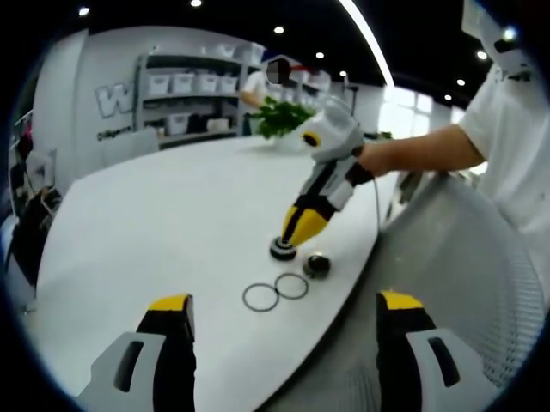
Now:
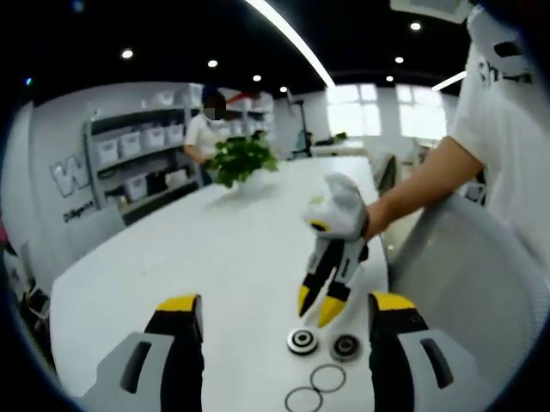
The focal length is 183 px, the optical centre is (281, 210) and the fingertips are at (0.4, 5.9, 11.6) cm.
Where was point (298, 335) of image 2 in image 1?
[281, 239]
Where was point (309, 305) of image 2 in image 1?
[294, 222]
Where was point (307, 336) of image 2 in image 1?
[288, 243]
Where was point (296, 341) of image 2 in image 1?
[277, 242]
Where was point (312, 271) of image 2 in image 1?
[304, 192]
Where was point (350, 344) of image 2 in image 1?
[323, 265]
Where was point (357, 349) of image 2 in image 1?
[329, 270]
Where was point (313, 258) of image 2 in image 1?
[307, 182]
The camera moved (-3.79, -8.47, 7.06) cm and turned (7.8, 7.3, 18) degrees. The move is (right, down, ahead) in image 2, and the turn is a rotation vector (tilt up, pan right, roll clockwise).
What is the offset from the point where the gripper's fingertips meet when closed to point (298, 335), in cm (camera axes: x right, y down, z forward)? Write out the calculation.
In image 1: (281, 239)
Lens distortion: too large to triangulate
Estimated depth ≈ 20.8 cm
Right of the camera ≈ 2.3 cm
Down from the camera ≈ 17.2 cm
From the fingertips = (right, down, depth) - fingertips = (2.3, 17.2, 20.8) - (0.4, 5.9, 11.6) = (1.9, 11.3, 9.2) cm
Between the fingers? no
